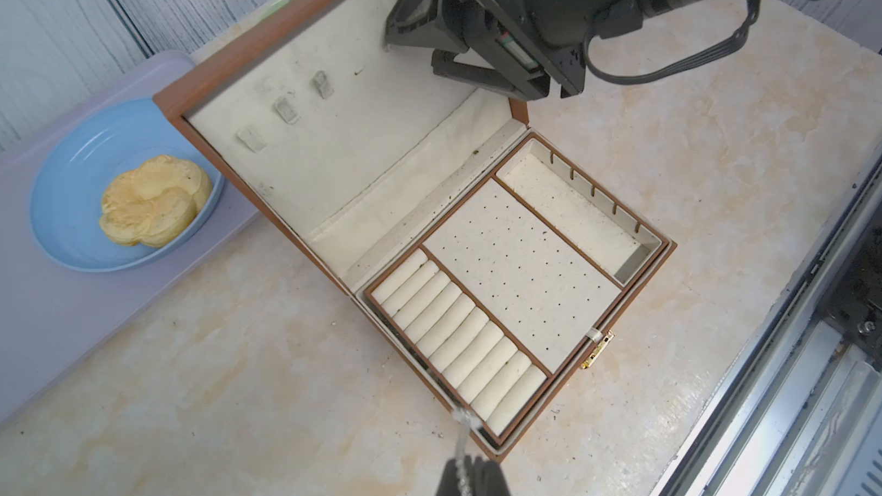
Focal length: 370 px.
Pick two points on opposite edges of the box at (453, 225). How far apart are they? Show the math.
Physical span: about 28.2 cm
Opposite edges: (290, 3), (567, 380)
Span in the image = sqrt((567 - 290)^2 + (380 - 3)^2) = 468 px
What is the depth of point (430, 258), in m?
0.30
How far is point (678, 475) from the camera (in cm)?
30.8
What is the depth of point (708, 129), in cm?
41.8
